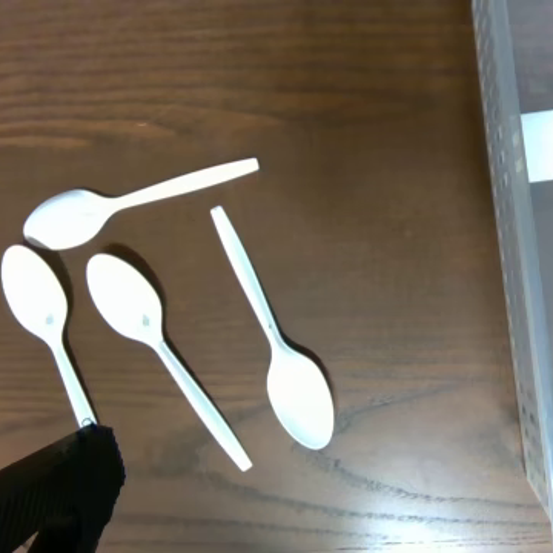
The range from the camera to the white spoon located at (122, 292) is thirty-two centimetres.
With respect to the gripper tips, the lateral displacement of the white spoon located at (122, 292) is fifteen centimetres to the left.
